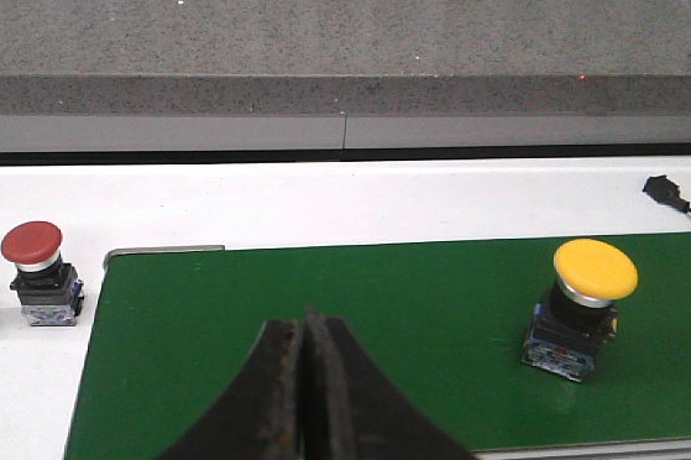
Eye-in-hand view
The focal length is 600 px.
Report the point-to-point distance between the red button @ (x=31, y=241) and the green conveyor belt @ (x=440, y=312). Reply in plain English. ~0.270 m
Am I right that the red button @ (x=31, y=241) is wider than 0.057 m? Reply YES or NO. NO.
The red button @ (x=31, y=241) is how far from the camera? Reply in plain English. I'd say 0.405 m.
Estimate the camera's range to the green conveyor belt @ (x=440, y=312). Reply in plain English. Somewhere near 0.372 m.
